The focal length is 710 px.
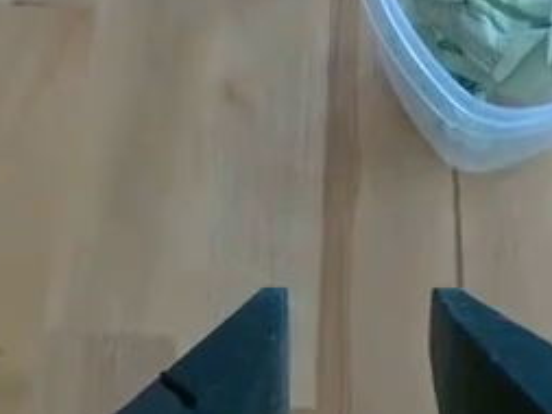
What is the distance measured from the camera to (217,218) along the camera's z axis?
9.33 inches

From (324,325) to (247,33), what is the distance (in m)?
0.111

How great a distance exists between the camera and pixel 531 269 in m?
0.225

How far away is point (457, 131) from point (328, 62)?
75 millimetres

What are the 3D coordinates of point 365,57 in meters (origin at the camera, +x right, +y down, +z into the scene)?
(0.032, -0.054, 0.256)

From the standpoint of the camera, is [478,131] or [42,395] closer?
[478,131]

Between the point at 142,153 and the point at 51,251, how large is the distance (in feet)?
0.146

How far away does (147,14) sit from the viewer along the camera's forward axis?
0.267 m

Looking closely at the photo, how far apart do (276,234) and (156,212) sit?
4.1 cm

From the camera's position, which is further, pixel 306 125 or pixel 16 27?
pixel 16 27

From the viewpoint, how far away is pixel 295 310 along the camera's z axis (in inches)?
8.84

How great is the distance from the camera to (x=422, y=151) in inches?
9.52

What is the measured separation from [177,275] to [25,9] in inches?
4.79

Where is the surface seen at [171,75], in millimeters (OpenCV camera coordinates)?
(-37, -47, 258)

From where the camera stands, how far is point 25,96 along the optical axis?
0.257 meters

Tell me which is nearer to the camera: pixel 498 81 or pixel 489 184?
pixel 498 81

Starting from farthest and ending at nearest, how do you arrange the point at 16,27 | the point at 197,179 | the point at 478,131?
the point at 16,27 → the point at 197,179 → the point at 478,131

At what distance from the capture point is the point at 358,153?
0.243 meters

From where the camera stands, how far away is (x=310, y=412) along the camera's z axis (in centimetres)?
21.3

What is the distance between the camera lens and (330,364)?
218 millimetres

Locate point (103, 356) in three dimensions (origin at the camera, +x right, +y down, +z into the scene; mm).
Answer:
(-53, 46, 223)

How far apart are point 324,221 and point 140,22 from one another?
103 millimetres

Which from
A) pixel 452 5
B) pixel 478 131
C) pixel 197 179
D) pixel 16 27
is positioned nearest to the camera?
pixel 478 131
